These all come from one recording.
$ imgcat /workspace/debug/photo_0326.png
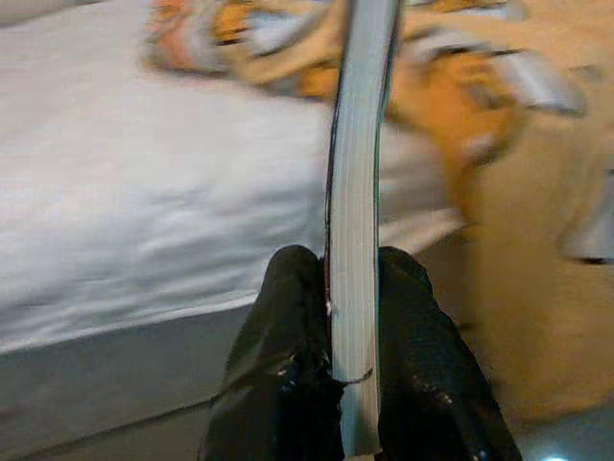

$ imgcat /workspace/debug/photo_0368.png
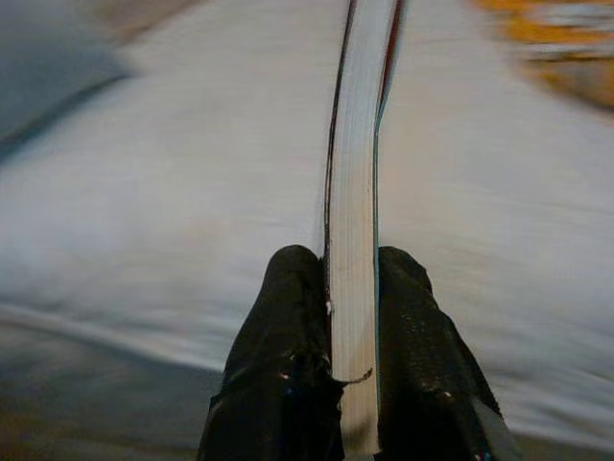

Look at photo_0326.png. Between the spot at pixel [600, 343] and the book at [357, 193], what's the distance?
The book at [357, 193] lies at a distance from the spot at pixel [600, 343] of about 42.1 centimetres.

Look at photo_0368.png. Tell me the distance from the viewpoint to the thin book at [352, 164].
The thin book at [352, 164] is at a depth of 7.7 centimetres.

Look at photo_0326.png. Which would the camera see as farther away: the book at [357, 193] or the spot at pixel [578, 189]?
Of the book at [357, 193] and the spot at pixel [578, 189], the one sitting further away is the spot at pixel [578, 189].

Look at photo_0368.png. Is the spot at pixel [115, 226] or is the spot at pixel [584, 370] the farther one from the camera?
Given the spot at pixel [115, 226] and the spot at pixel [584, 370], the farther one from the lens is the spot at pixel [115, 226].

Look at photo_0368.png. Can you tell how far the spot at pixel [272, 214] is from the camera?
The depth at the spot at pixel [272, 214] is 37.1 centimetres.

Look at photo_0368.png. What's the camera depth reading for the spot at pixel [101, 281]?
The picture puts the spot at pixel [101, 281] at a depth of 36.4 centimetres.

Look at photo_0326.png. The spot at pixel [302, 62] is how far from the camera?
Measured from the camera, the spot at pixel [302, 62] is 45.7 centimetres away.

